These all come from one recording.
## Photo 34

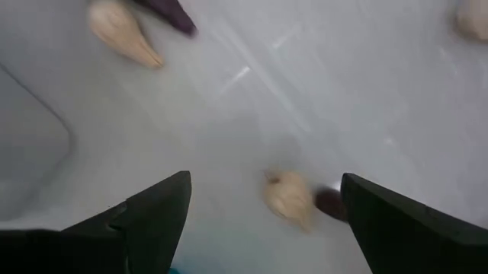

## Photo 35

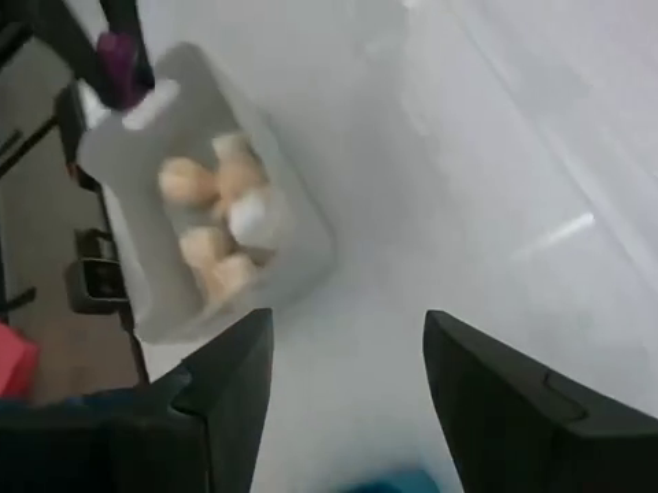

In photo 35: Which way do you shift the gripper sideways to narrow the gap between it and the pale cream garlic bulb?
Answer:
Left
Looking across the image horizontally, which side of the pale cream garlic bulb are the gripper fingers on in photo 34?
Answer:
Right
